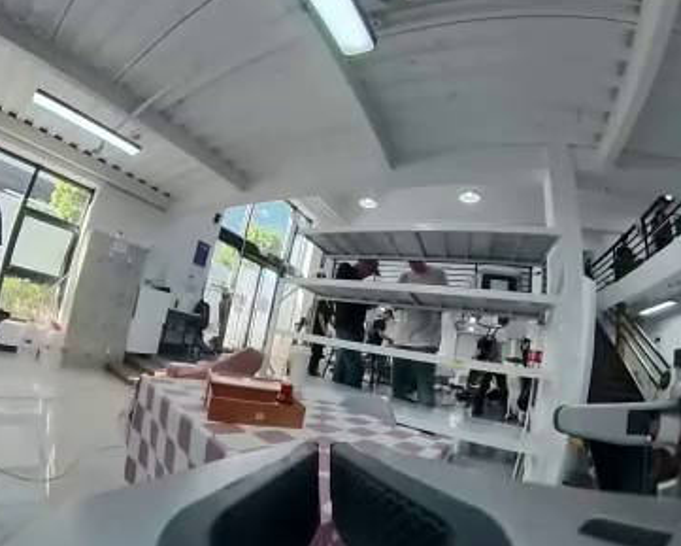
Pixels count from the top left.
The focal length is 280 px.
Prompt: In terms of distance from the camera, does the box seen at <253, 407> exceed the spot at pixel <325, 93>? (Y/N)
Response: N

Prompt: Compute the depth of the spot at pixel <108, 397> in camera coordinates. Reply in plain English.
Response: Roughly 222 centimeters from the viewpoint.

Prompt: Has the spot at pixel <574, 375> got more than 400 centimeters of space between it and the camera? (Y/N)
Response: N

Prompt: Looking at this photo, what's the depth of the spot at pixel <223, 312>? Reply in plain English.
Response: Roughly 561 centimeters.

